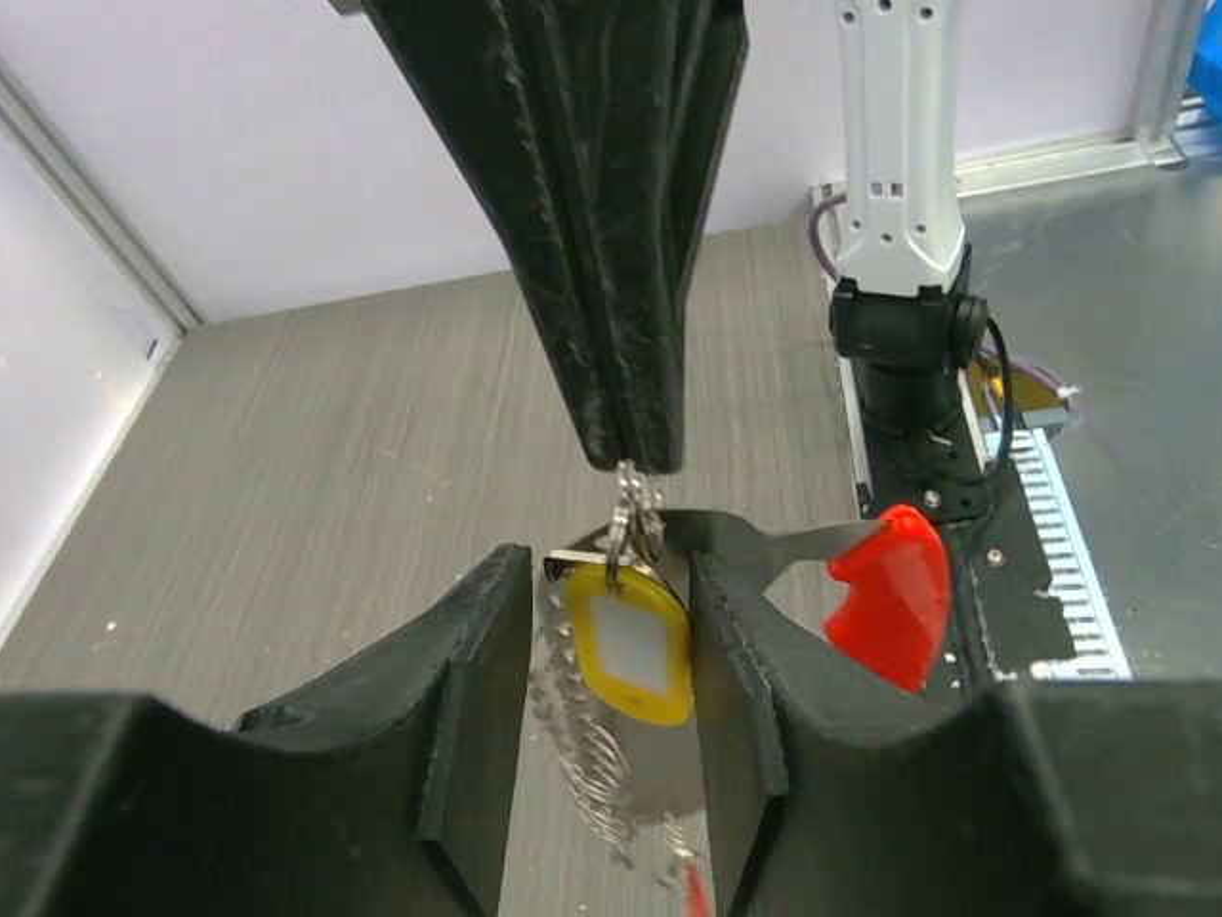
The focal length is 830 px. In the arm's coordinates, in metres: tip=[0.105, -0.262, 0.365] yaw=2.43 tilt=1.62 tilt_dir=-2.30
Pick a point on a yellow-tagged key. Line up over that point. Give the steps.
Yellow-tagged key: pixel (629, 621)
Going straight down, the gripper lands at: (606, 562)
Offset right in the image ~ 0.005 m
Offset up in the image ~ -0.015 m
Image right, in the arm's axes = (cos(yaw), sin(yaw)) = (cos(2.43), sin(2.43)) = (-0.757, 0.653)
Image up, in the arm's axes = (-sin(yaw), cos(yaw)) = (-0.653, -0.757)
Move = offset right * image right + offset up * image up = 0.005 * (-0.757, 0.653) + (-0.015) * (-0.653, -0.757) = (0.006, 0.015) m
New position = tip + move = (0.105, -0.262) + (0.006, 0.015) = (0.111, -0.247) m
Length of the move = sqrt(0.006**2 + 0.015**2) = 0.016 m
Lined up already (within 0.02 m)? 0.016 < 0.02, so yes
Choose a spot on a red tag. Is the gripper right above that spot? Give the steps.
Red tag: pixel (886, 625)
Going straight down, the gripper lands at: (606, 562)
Offset right in the image ~ 0.048 m
Offset up in the image ~ 0.004 m
Image right, in the arm's axes = (cos(yaw), sin(yaw)) = (cos(2.43), sin(2.43)) = (-0.757, 0.653)
Image up, in the arm's axes = (-sin(yaw), cos(yaw)) = (-0.653, -0.757)
Move = offset right * image right + offset up * image up = 0.048 * (-0.757, 0.653) + 0.004 * (-0.653, -0.757) = (-0.039, 0.028) m
New position = tip + move = (0.105, -0.262) + (-0.039, 0.028) = (0.066, -0.234) m
Length of the move = sqrt((-0.039)**2 + 0.028**2) = 0.048 m
Lined up (within 0.02 m)? 0.048 >= 0.02, so no
